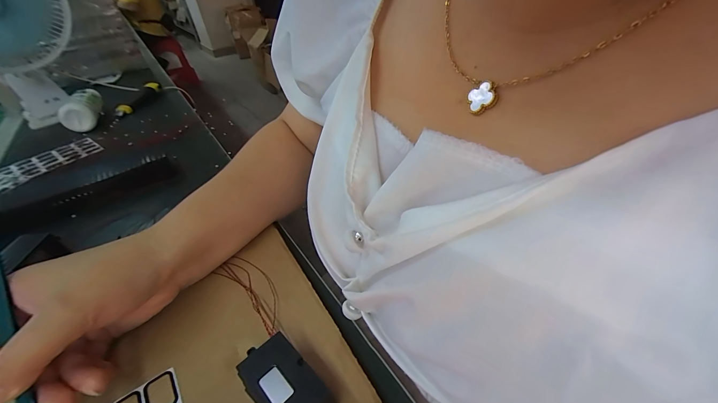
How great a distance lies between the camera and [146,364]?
0.666ft

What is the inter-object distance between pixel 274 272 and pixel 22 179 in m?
0.463

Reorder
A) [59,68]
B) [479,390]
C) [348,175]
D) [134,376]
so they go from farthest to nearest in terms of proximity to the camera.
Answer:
[59,68], [134,376], [348,175], [479,390]

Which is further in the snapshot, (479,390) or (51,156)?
(51,156)

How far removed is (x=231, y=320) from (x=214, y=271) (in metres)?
0.049

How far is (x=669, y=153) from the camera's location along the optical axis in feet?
0.240

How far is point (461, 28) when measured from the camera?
5.79 inches

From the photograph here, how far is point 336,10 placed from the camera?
0.203 meters

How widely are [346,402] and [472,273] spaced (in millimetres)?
128

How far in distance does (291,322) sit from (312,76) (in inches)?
6.88

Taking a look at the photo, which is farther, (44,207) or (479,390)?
(44,207)

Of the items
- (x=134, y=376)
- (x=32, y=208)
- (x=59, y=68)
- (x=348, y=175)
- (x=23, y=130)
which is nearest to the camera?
(x=348, y=175)

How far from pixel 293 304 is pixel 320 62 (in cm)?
17.6

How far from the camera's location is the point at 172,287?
21.8cm

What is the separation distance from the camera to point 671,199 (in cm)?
7.2

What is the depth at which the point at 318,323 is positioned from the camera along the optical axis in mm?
216

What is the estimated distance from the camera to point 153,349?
212 mm

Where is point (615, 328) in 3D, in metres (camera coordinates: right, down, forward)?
(0.064, 0.032, 0.077)

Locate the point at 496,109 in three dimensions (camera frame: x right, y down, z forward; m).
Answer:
(0.059, -0.039, 0.130)

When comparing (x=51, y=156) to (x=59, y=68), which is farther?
(x=59, y=68)

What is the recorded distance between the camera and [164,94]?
0.712 metres

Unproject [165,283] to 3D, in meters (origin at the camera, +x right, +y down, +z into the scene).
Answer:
(-0.132, 0.056, 0.209)

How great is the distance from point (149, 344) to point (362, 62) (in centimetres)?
23.7
